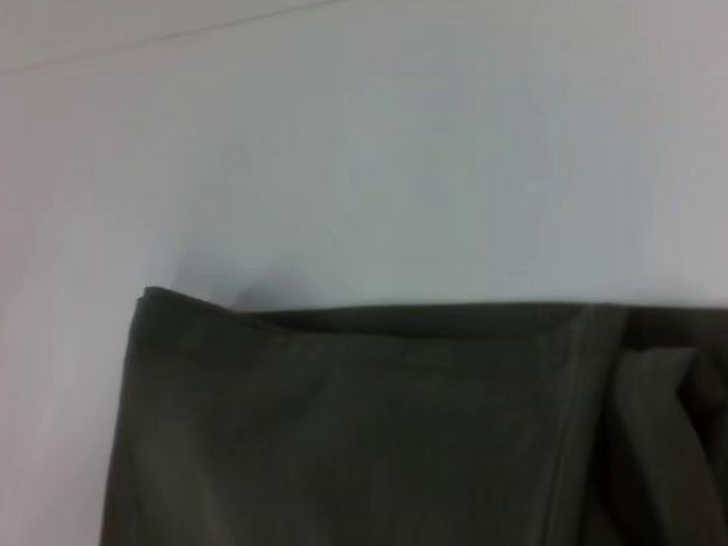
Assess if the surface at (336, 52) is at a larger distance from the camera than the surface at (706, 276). yes
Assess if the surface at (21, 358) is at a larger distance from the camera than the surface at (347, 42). yes
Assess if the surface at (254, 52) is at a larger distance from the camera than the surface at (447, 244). yes
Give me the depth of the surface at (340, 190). That's 37 cm.
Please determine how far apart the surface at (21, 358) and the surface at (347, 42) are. Close to 26 cm.
